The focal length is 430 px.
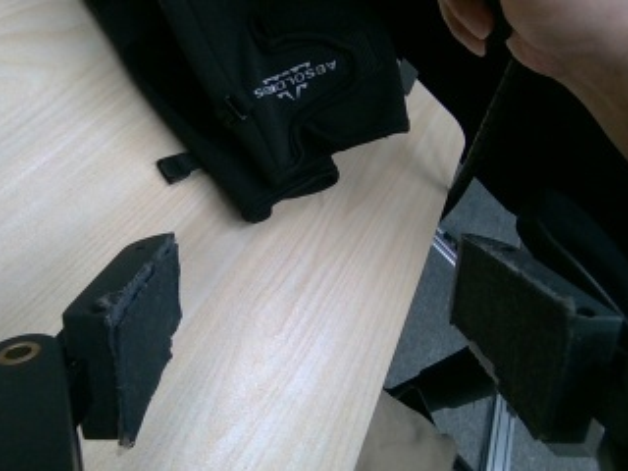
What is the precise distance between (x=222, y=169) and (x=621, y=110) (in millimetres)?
205

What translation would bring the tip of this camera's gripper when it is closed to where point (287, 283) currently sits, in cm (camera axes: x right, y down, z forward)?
(-1.4, 1.8, 10.9)

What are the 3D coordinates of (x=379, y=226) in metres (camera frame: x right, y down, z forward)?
(0.042, -0.006, 0.284)

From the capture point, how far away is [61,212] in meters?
0.17

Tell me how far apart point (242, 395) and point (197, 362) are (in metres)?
0.03

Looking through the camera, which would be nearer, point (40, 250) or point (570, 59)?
point (40, 250)

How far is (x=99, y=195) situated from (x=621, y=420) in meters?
0.19

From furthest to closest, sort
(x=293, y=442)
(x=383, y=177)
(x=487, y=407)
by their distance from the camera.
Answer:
(x=487, y=407) > (x=383, y=177) > (x=293, y=442)

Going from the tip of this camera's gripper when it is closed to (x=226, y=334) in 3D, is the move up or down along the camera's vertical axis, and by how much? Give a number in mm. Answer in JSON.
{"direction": "down", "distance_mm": 38}

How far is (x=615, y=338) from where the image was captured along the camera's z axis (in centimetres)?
7.0

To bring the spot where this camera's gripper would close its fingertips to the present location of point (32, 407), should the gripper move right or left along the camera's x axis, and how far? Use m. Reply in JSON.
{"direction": "left", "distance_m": 0.035}

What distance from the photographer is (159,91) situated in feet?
0.70

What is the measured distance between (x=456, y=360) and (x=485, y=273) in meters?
0.42

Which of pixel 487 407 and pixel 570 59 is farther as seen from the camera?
pixel 487 407

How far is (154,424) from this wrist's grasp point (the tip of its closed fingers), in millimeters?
102

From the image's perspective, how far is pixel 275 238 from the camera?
23.1 centimetres

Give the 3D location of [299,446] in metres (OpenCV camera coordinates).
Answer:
(-0.007, 0.095, 0.191)

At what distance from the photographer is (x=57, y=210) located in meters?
0.17

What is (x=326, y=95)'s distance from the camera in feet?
0.74

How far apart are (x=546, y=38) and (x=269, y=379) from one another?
20.1 cm

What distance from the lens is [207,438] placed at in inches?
6.67

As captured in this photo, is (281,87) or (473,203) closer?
(281,87)

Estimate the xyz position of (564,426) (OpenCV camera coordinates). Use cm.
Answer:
(4.1, 3.2, 7.4)

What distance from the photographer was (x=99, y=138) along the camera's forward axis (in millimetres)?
194

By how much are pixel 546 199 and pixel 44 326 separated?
1.158 feet

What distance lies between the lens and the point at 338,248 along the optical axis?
255 millimetres

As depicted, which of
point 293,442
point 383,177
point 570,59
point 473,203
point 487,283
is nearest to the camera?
point 487,283
